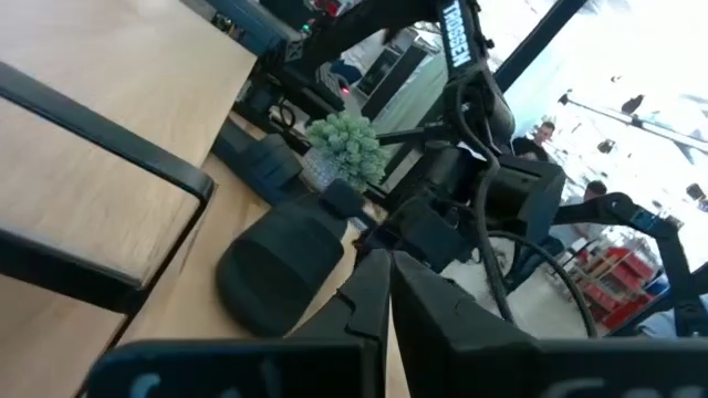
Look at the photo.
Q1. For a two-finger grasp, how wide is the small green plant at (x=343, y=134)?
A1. 9.4 cm

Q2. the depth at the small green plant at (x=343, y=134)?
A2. 58.4 cm

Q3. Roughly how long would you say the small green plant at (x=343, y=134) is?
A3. 13.4 cm

